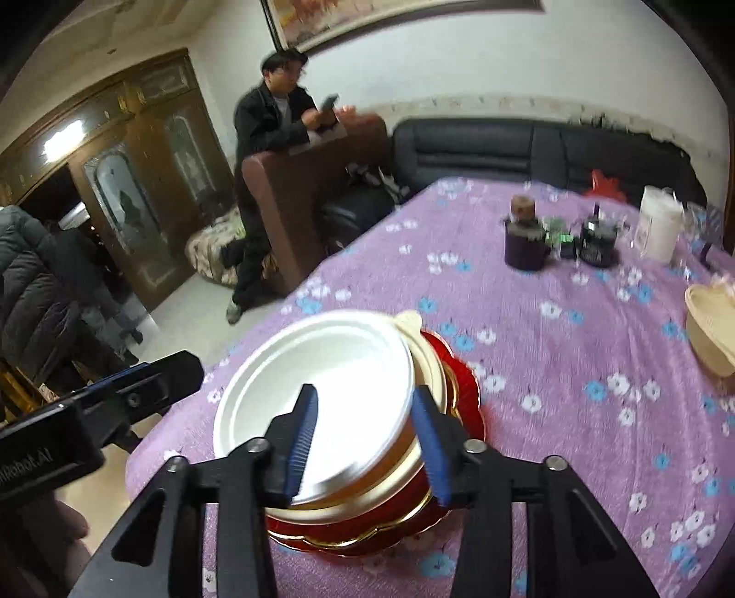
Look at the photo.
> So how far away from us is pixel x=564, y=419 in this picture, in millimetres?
about 184 mm
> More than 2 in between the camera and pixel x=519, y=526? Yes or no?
yes
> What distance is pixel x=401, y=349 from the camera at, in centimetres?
about 15.5 cm
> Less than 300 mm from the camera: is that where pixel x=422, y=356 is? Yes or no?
yes
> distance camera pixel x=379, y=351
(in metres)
about 0.171 m
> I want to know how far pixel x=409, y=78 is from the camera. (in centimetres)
about 125.1 cm
